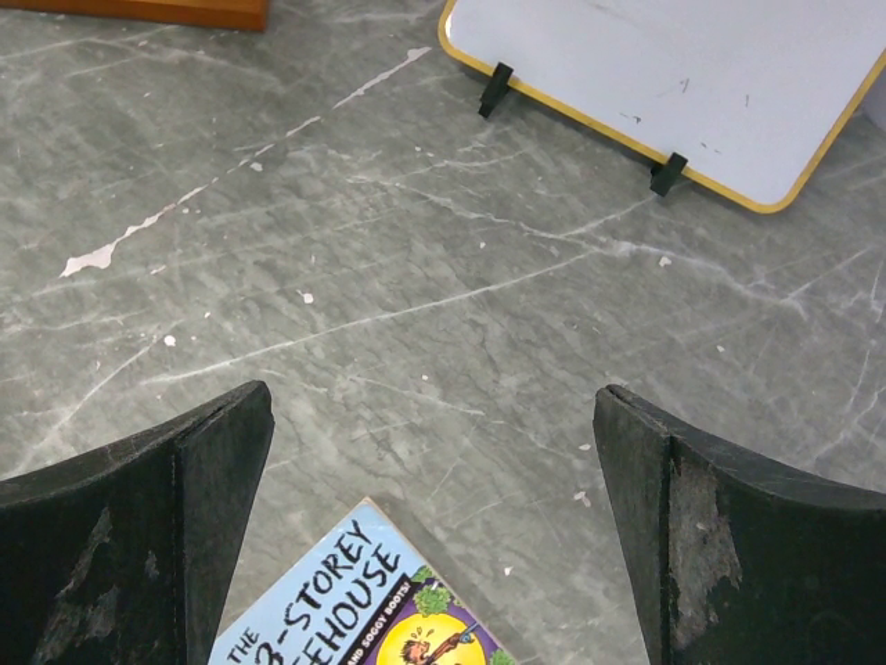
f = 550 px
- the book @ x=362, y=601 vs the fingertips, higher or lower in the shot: lower
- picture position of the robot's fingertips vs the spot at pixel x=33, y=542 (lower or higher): higher
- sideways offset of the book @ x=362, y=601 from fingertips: 4.9 centimeters to the left
